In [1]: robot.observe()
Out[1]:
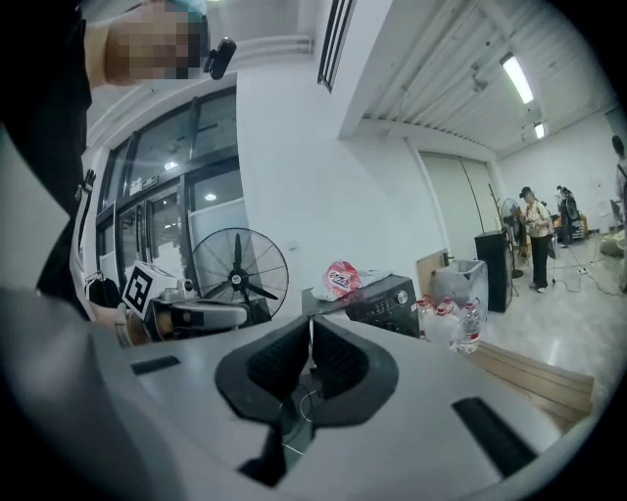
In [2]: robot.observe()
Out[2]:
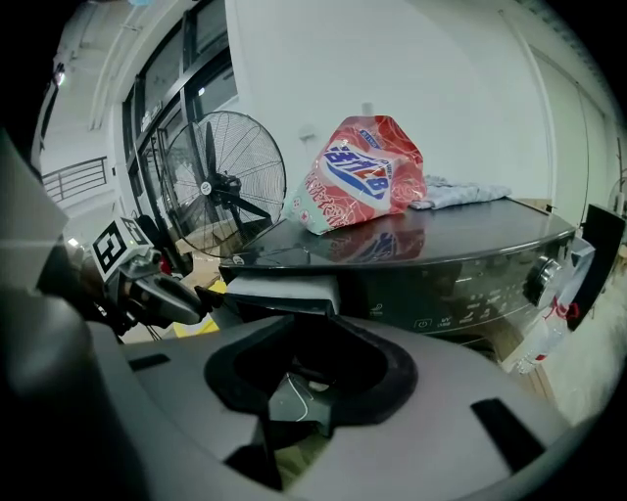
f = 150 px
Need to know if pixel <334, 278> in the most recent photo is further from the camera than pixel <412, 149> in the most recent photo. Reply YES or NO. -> NO
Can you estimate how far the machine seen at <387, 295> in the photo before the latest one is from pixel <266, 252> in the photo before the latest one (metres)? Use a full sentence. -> distance from pixel <266, 252> in the photo before the latest one to the machine seen at <387, 295> in the photo before the latest one is roughly 0.94 meters
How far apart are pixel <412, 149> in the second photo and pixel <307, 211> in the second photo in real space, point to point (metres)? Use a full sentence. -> From pixel <412, 149> in the second photo to pixel <307, 211> in the second photo it is 0.21 meters.
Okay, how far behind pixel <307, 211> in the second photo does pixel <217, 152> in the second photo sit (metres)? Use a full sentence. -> Depth-wise, pixel <217, 152> in the second photo exceeds pixel <307, 211> in the second photo by 0.39 meters.
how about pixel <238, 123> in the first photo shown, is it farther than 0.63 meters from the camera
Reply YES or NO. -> YES
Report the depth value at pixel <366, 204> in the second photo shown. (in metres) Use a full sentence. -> From the lens, pixel <366, 204> in the second photo shown is about 0.21 meters away.
